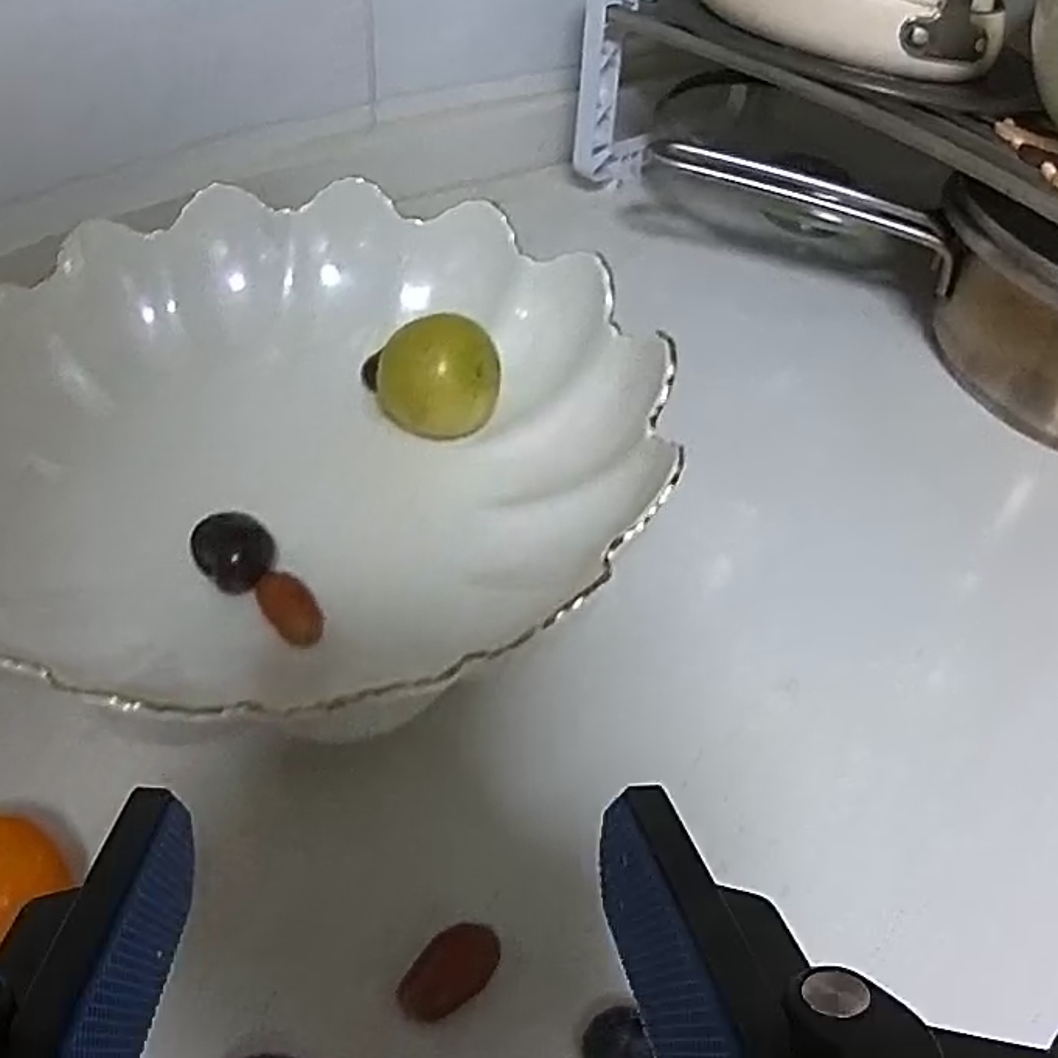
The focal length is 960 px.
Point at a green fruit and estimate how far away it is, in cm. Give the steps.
Pixel: (437, 370)
Edges: (377, 409), (495, 350)
Span in pixels = sqrt((495 - 377)^2 + (409 - 350)^2) = 132 px
Actual span: about 5.2 cm
Distance from the camera = focal length * actual span / span in pixels = 960 * 5.2 / 132 = 37.8 cm
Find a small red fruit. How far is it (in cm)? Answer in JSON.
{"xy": [291, 606], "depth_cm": 31.0}
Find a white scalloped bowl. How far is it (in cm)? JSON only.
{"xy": [13, 446], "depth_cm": 35.7}
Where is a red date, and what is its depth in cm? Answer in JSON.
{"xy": [445, 968], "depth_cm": 23.4}
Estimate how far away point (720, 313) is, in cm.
46.4
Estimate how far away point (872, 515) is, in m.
0.363
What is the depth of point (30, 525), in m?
0.343
